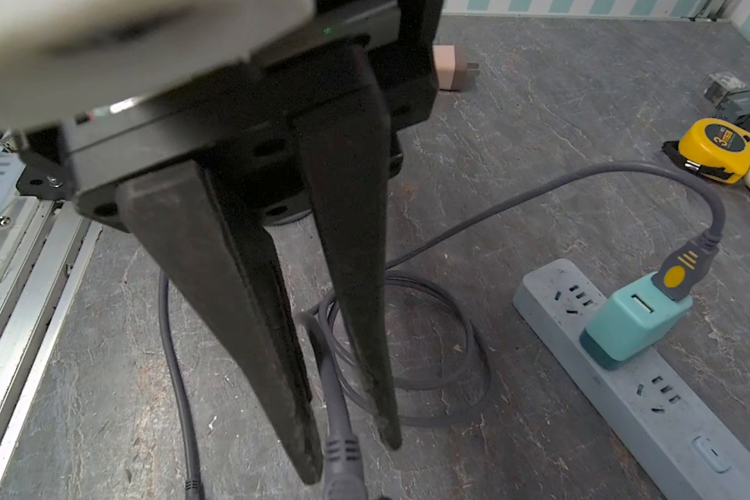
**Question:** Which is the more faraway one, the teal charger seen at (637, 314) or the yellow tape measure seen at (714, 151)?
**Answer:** yellow tape measure

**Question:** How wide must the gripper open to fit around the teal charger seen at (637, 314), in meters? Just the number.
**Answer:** 0.033

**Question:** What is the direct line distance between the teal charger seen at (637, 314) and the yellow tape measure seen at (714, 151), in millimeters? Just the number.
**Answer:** 261

